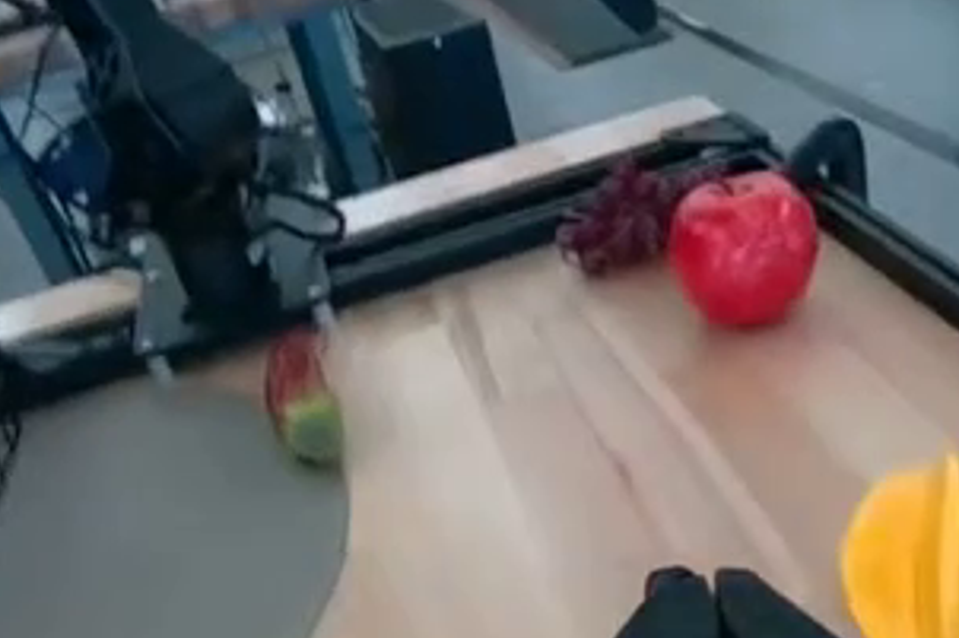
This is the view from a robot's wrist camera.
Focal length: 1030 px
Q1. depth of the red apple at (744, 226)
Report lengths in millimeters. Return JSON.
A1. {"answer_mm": 536}

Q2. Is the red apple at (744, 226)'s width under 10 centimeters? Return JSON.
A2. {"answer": true}

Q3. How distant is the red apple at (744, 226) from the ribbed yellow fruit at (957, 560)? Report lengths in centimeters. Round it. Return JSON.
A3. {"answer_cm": 26}

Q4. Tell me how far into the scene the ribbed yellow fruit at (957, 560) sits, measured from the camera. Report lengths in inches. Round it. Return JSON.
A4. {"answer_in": 13}

